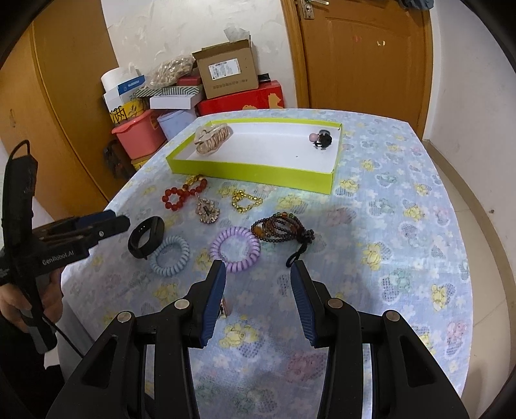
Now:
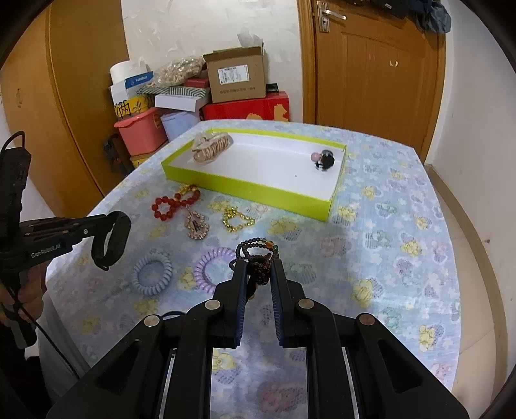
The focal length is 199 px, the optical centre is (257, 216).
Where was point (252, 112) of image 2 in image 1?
[246, 103]
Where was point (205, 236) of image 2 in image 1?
[217, 219]
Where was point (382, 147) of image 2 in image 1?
[377, 123]
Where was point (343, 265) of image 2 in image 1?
[351, 232]
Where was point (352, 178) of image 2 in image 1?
[350, 153]
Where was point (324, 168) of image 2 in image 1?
[323, 147]
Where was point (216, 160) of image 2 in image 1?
[219, 150]
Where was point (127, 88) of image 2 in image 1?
[121, 94]
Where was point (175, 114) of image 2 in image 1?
[172, 114]
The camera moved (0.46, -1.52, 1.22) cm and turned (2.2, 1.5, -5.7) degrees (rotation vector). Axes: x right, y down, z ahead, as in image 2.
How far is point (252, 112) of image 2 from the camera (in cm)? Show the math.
Match in image 1: (246, 103)
Lens distortion: too large to triangulate
Depth by eye: about 81.2 cm
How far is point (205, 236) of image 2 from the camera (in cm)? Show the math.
Match in image 1: (217, 219)
Lens distortion: small
Corrected for the turn = (217, 219) rotated by (-2.2, -1.5, 5.7) degrees = (211, 222)
Shift in y = 222 - 236 = -14 px
Pixels from centre = 222 - 216 = 6 px
Depth = (focal length * move down - pixels from centre * move ahead) / shift = (199 * (-1.52) - 6 * 1.22) / (-14) = (-302.48 - 7.32) / (-14) = -309.8 / (-14) = 22.1 cm
